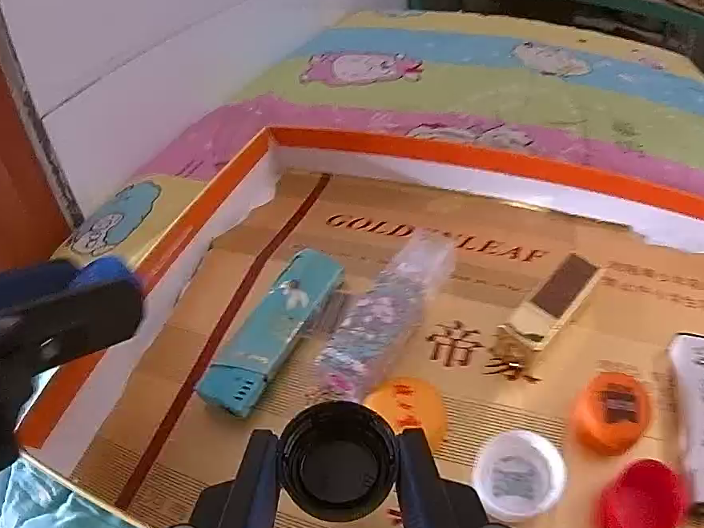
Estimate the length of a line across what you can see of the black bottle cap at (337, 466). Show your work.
Physical span: about 3.0 cm
Edges: (337, 401), (337, 521)
Span in pixels = 521 - 401 = 120 px
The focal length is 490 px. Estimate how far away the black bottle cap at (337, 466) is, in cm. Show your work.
Depth = focal length * physical span / span in pixels = 490 * 3.0 / 120 = 12.2 cm
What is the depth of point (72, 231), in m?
0.299
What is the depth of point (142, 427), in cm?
18.4
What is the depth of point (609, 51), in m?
0.469
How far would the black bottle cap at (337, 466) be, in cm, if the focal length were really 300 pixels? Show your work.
Depth = focal length * physical span / span in pixels = 300 * 3.0 / 120 = 7.5 cm
